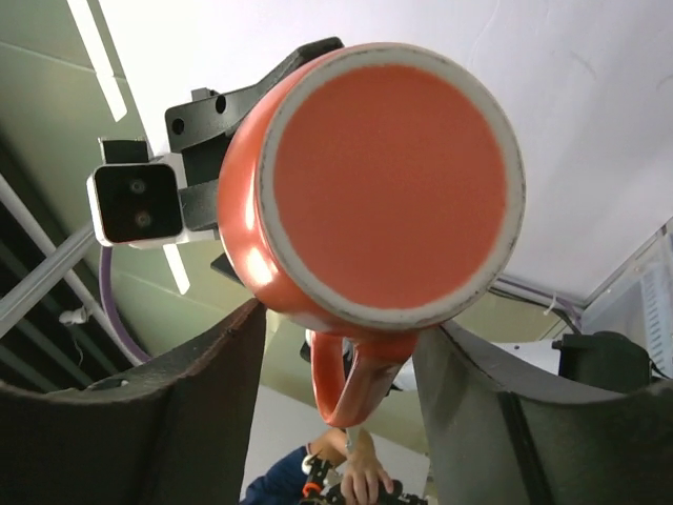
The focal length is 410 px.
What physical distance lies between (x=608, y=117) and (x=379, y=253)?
0.54 meters

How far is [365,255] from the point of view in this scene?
0.08m

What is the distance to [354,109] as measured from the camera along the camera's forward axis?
83mm

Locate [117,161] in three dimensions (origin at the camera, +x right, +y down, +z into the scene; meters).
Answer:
(-0.117, -0.049, 0.217)

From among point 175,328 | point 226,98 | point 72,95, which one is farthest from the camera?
point 175,328

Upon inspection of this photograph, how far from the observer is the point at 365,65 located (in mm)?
84

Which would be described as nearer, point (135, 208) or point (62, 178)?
point (135, 208)

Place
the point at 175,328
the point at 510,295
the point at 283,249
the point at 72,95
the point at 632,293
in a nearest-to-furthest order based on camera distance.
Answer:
the point at 283,249 < the point at 632,293 < the point at 510,295 < the point at 72,95 < the point at 175,328

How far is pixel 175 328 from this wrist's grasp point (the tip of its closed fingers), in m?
2.27

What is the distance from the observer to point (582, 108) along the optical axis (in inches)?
19.39

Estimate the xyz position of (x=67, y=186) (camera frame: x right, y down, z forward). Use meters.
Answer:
(-1.028, -0.254, 1.552)

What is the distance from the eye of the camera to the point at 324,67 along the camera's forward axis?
82 millimetres

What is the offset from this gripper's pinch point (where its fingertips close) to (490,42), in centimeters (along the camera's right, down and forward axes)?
(17.9, -26.4, 32.8)

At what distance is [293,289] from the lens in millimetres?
81

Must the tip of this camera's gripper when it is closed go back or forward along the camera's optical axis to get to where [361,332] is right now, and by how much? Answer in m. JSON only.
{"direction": "back", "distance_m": 0.062}

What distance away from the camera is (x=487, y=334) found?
855 mm

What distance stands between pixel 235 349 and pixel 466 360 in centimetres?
5.4

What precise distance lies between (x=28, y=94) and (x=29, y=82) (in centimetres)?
5.3

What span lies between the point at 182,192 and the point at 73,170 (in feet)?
5.02

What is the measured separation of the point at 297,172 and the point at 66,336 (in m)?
2.75

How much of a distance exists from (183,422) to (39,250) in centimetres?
221.4

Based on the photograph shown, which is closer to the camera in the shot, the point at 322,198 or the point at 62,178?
the point at 322,198

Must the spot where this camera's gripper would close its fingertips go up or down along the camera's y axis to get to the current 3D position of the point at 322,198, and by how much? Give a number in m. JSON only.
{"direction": "up", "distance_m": 0.028}

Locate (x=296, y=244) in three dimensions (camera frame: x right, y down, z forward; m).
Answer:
(-0.008, -0.002, 0.080)

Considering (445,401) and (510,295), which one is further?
(510,295)

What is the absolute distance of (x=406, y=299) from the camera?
0.08 m

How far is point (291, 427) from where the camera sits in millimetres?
2071
